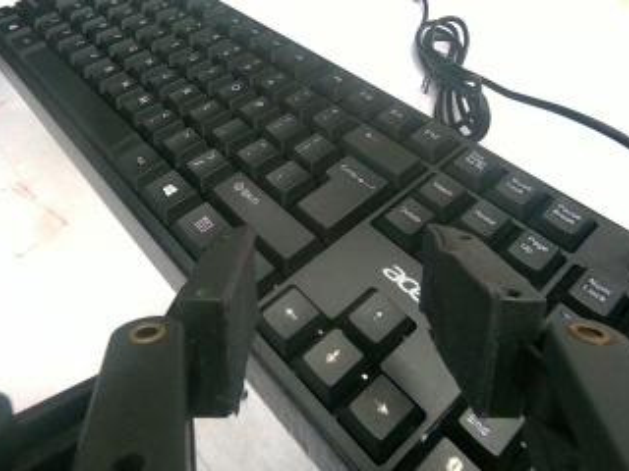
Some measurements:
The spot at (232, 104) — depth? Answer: 19.9 cm
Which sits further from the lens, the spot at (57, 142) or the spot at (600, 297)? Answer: the spot at (57, 142)
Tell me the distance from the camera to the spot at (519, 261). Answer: 14.4 cm
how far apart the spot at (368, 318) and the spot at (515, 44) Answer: 24.1 cm
